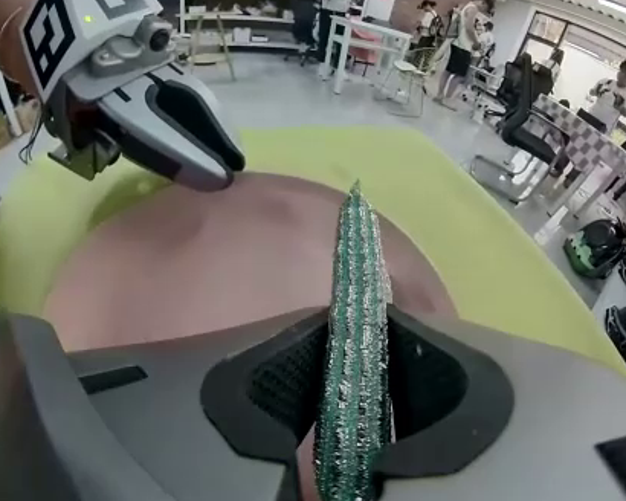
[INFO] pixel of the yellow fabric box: yellow fabric box not visible
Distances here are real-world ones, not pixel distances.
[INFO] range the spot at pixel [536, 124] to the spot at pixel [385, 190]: 219.0 cm
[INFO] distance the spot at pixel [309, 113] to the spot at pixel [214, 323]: 217.6 cm
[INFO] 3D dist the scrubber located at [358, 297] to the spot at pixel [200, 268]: 13.2 cm
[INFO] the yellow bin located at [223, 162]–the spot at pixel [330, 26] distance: not in view
